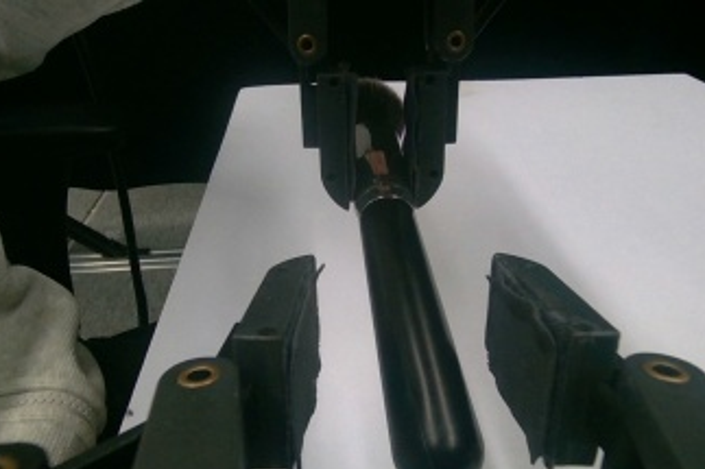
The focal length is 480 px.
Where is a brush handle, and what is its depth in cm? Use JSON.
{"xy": [437, 441], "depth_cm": 7.1}
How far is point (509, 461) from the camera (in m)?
0.167
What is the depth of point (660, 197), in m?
0.315
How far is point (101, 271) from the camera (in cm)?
134.4
